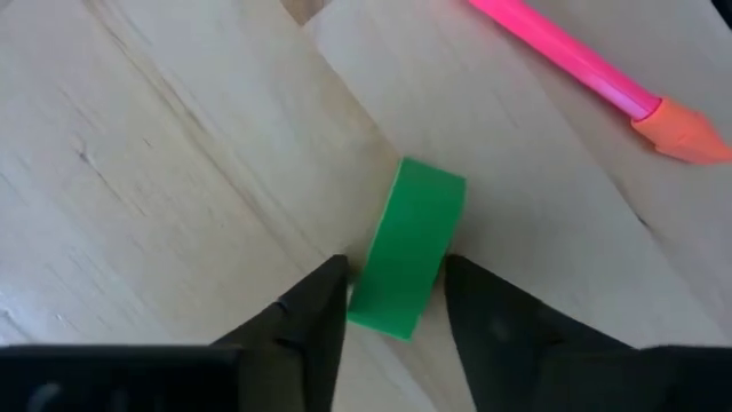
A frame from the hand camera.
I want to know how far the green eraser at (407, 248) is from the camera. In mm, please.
Maybe 85 mm.
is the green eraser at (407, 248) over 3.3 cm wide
nope
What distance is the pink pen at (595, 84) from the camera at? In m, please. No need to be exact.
0.08 m, roughly.
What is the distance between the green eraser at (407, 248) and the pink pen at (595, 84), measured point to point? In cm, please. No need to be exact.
I'd say 6 cm.
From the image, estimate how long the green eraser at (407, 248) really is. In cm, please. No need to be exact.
I make the green eraser at (407, 248) about 4 cm.
